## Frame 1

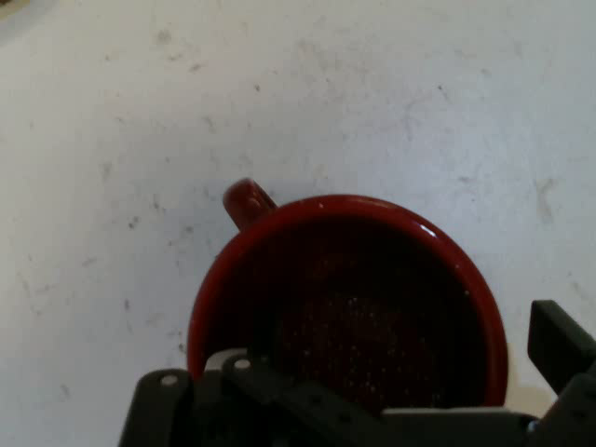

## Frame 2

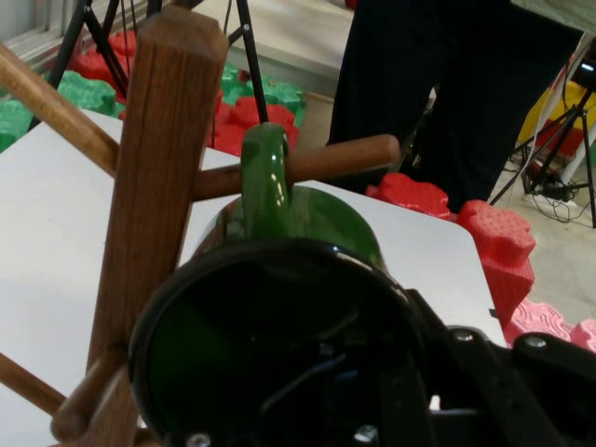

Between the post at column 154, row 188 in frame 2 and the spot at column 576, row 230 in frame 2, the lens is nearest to the post at column 154, row 188 in frame 2.
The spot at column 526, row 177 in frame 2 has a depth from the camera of 247 centimetres.
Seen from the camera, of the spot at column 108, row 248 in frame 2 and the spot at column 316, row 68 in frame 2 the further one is the spot at column 316, row 68 in frame 2.
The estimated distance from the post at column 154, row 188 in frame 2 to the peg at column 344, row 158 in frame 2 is 6 centimetres.
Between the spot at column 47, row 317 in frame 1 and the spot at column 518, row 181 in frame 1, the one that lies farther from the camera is the spot at column 47, row 317 in frame 1.
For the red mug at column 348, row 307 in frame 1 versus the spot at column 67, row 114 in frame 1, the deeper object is the spot at column 67, row 114 in frame 1.
